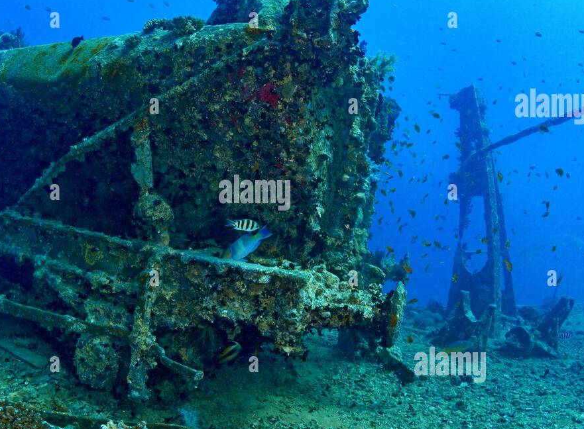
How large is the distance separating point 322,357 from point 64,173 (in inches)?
227

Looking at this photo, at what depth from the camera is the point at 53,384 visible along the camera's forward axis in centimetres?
505

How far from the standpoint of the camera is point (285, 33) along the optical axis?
5.52m

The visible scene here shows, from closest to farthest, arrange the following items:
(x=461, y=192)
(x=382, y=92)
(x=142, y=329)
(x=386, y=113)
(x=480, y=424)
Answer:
(x=142, y=329), (x=480, y=424), (x=382, y=92), (x=386, y=113), (x=461, y=192)

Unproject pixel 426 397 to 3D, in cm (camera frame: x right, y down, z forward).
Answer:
(243, 334, 819)

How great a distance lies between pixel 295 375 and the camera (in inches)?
283

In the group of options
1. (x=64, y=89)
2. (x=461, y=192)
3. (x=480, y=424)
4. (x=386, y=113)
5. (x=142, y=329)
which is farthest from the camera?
(x=461, y=192)

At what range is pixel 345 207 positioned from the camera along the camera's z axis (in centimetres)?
680

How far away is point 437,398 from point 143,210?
21.1 feet

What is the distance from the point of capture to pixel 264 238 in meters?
5.35

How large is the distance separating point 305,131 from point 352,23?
1.62m

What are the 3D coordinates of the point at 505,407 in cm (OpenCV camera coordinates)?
(405, 370, 873)

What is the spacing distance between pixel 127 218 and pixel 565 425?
27.3ft

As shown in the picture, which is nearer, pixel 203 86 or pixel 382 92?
pixel 203 86

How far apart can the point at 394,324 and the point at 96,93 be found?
16.5 ft

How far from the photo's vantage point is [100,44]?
20.9 feet

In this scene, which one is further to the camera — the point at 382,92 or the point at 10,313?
the point at 382,92

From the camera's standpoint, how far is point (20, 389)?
4.82m

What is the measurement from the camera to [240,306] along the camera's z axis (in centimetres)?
494

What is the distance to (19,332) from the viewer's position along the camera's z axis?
6.08 metres

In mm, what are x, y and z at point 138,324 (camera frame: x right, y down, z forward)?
(-1760, 1256, 4888)

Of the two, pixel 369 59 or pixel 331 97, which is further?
pixel 369 59

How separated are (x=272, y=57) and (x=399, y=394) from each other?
6007mm
